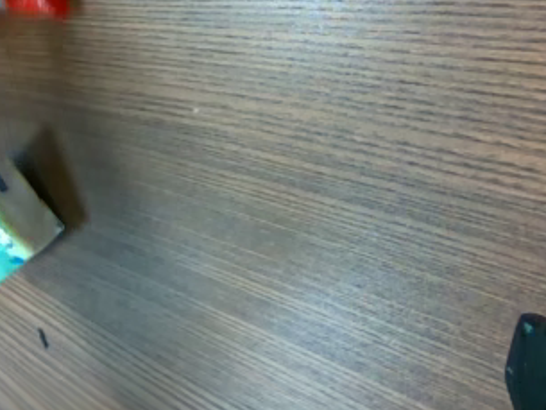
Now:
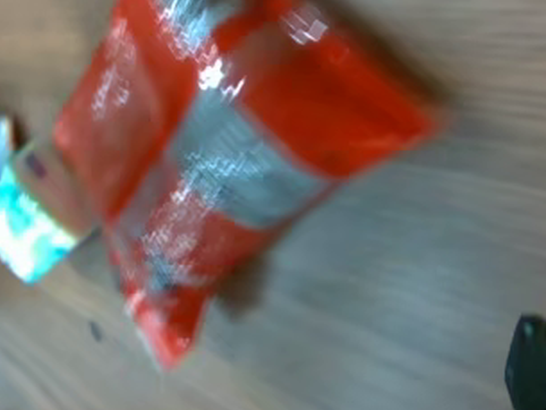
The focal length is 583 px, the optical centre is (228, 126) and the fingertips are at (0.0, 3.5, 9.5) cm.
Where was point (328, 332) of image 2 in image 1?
[249, 338]
